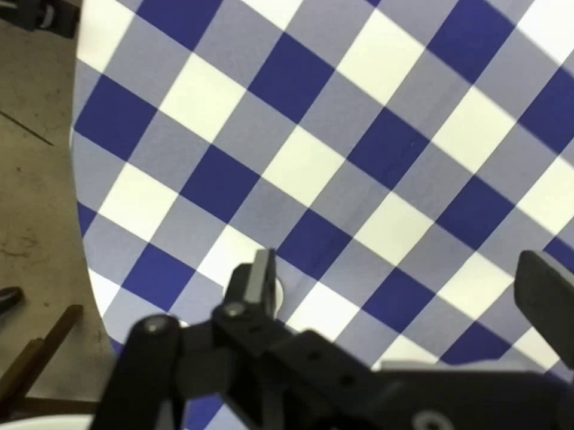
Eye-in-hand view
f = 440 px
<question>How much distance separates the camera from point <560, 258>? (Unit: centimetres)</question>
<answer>~32.6 cm.</answer>
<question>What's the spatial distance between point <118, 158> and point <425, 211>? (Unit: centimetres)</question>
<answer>~22.3 cm.</answer>
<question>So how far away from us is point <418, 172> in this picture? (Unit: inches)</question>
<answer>~12.2 in.</answer>
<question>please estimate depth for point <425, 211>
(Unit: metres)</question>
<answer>~0.319 m.</answer>
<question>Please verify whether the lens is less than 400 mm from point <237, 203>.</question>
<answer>Yes.</answer>
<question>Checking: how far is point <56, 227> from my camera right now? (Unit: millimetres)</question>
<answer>~1219 mm.</answer>
